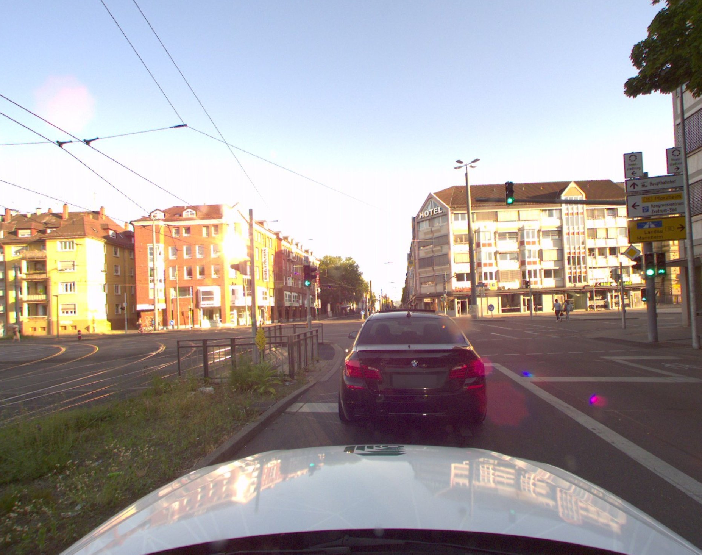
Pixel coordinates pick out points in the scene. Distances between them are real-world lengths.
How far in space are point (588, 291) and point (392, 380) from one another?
6185 centimetres

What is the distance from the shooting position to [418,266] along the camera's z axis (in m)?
60.6

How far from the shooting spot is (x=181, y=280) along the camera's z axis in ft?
195

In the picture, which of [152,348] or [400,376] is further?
[152,348]

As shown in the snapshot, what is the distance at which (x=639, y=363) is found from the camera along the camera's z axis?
867cm

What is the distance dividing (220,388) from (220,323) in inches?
2242

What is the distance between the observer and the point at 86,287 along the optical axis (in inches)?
2312

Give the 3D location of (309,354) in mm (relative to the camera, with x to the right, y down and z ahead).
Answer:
(-1038, 1964, 9374)

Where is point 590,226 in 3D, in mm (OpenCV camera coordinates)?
(36498, -7534, 54788)

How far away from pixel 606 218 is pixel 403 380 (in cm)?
6477

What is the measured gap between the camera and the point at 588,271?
54.0m

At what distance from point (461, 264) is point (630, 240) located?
143ft

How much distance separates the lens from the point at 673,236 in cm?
1259

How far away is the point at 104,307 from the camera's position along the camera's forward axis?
62.2 metres

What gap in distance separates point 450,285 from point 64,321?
59.4m

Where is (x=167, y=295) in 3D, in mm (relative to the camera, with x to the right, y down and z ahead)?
(-28761, 2991, 59191)

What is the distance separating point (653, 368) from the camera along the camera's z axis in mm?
7969

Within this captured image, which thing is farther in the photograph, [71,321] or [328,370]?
[71,321]

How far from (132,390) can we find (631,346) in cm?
1466

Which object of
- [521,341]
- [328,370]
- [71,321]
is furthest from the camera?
[71,321]

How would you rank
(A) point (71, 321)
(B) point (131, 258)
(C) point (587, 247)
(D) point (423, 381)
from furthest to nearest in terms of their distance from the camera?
(B) point (131, 258) → (A) point (71, 321) → (C) point (587, 247) → (D) point (423, 381)

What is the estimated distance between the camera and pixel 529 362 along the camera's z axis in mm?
9209

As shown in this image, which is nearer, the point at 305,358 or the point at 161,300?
the point at 305,358
